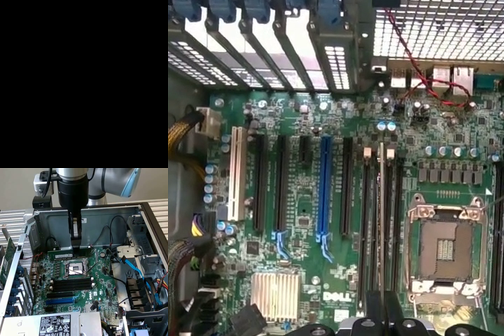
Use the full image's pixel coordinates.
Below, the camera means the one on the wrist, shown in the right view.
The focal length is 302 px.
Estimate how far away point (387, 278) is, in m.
0.28
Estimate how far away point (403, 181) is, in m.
0.29
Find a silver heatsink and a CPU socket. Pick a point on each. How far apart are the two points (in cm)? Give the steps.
Silver heatsink: pixel (276, 294), depth ≈ 27.9 cm
CPU socket: pixel (447, 248), depth ≈ 28.3 cm
Gap across the image ≈ 16.5 cm
Depth gap = 28.3 - 27.9 = 0.4 cm
Distance = sqrt(gap across the image^2 + depth gap^2) = sqrt(16.5^2 + 0.4^2) = 16.5 cm
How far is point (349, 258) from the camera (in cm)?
28.6
